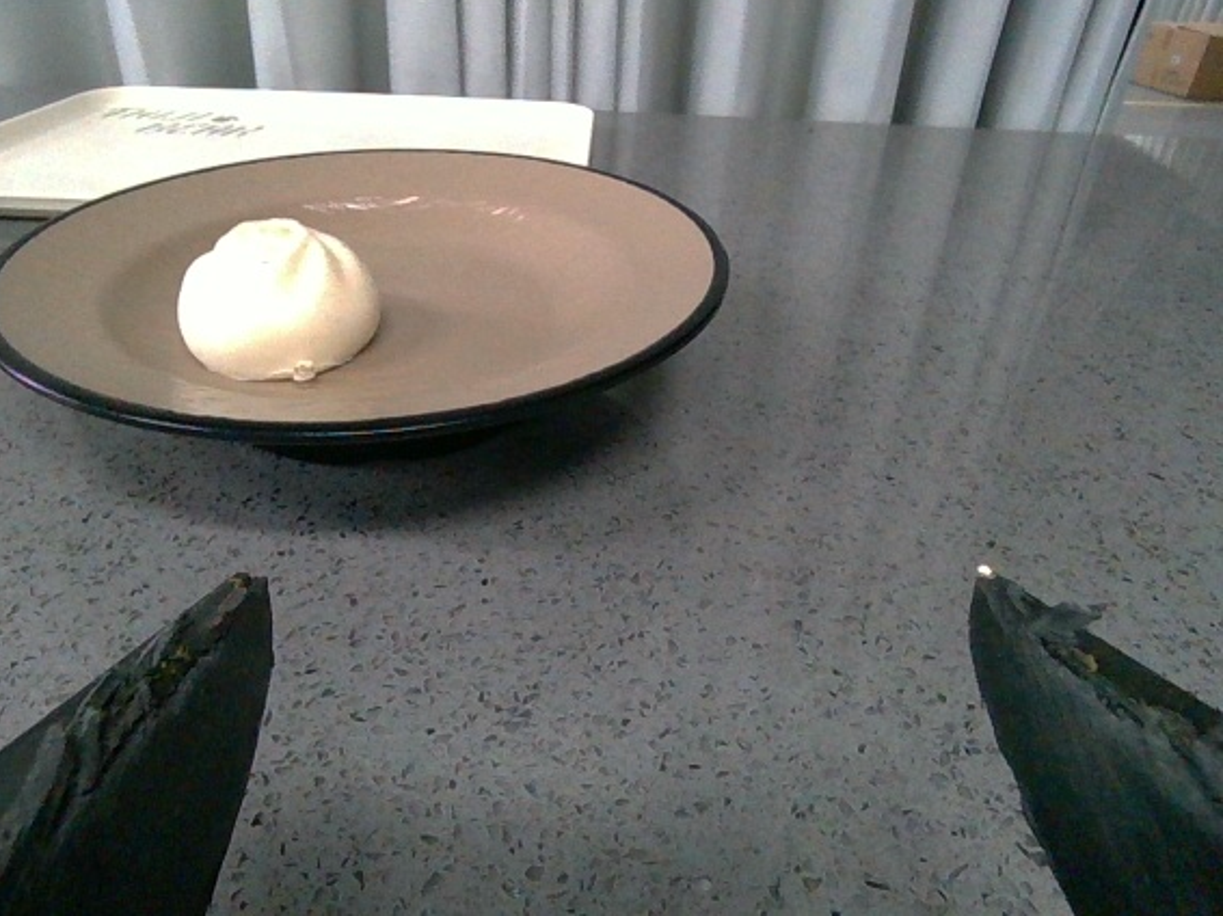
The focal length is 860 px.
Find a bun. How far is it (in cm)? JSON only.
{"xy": [277, 301], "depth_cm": 23.1}
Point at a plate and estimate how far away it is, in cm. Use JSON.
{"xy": [554, 268], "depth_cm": 30.7}
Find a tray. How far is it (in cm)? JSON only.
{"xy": [102, 147], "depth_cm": 56.4}
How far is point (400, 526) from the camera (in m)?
0.23
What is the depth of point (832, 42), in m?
0.67
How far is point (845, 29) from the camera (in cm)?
65.8
